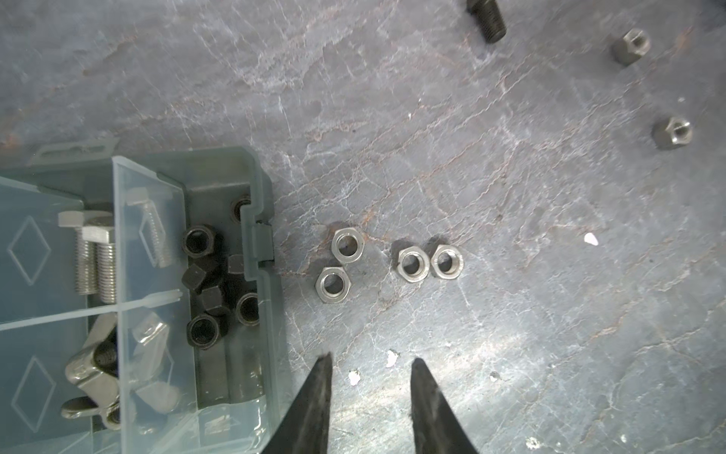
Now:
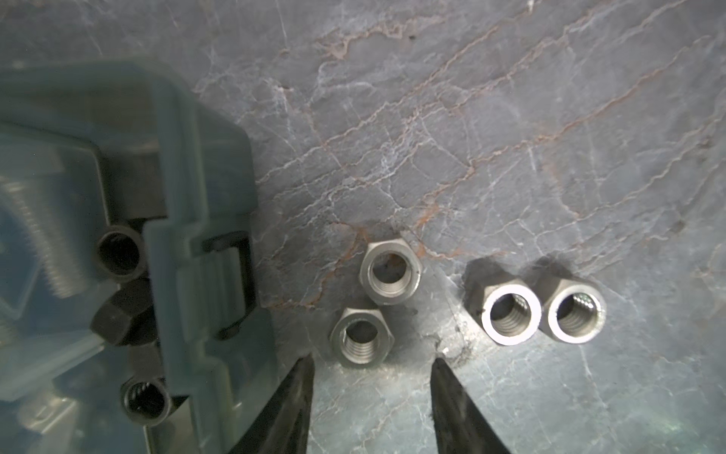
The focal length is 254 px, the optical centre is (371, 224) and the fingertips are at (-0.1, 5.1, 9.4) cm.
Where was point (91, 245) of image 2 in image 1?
[178, 239]
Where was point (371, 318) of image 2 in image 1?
[339, 271]
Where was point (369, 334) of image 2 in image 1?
[338, 288]
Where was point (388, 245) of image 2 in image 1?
[346, 230]
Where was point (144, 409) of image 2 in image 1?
[201, 338]
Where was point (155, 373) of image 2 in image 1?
[218, 303]
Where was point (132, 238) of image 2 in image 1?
[206, 232]
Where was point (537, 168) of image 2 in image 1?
[423, 190]
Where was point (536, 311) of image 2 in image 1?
[426, 261]
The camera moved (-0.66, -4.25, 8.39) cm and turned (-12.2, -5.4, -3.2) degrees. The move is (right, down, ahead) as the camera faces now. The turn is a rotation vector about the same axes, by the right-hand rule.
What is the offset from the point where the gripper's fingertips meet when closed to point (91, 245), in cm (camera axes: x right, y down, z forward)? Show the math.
Same point in image 1: (178, 239)
Lens distortion: small
With the camera's turn undone = (178, 239) rotated by (12.2, 5.4, 3.2) degrees = (212, 176)
Parallax in x = 212 − 91 = 121 px
Pixels from centre = 212 − 371 = -159 px
Depth = (focal length × move right − pixels from centre × move ahead) ÷ parallax = (254 × (-0.66) − (-159) × 8.39) ÷ 121 = (-167.64 − (-1334.01)) ÷ 121 = 1166.37 ÷ 121 = 9.6 cm
Right of the camera = (x − centre x) × depth ÷ focal length = (91 − 371) × 9.6 ÷ 254 = -10.6 cm
Down from the camera = (y − centre y) × depth ÷ focal length = (245 − 224) × 9.6 ÷ 254 = 0.8 cm
From the fingertips = (right, down, depth) − fingertips = (-10.6, 0.8, 9.6) − (-0.1, 5.1, 9.4) = (-10.5, -4.3, 0.2) cm
If I closed now, would that point be between the fingertips? no
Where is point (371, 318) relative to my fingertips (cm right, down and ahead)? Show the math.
Same point in image 1: (339, 271)
Lens distortion: small
With the camera's turn undone = (339, 271) rotated by (12.2, 5.4, 3.2) degrees = (362, 215)
Parallax in y = 215 − 318 = -103 px
Pixels from centre = 215 − 224 = -9 px
Depth = (focal length × move down − pixels from centre × move ahead) ÷ parallax = (254 × (-4.25) − (-9) × 8.39) ÷ (-103) = (-1079.5 − (-75.51)) ÷ (-103) = -1003.99 ÷ (-103) = 9.7 cm
Right of the camera ≈ 0.0 cm
Down from the camera ≈ 3.4 cm
From the fingertips = (right, down, depth) − fingertips = (0.0, 3.4, 9.7) − (-0.1, 5.1, 9.4) = (0.1, -1.7, 0.3) cm
If I closed now, would that point be between the fingertips? maybe
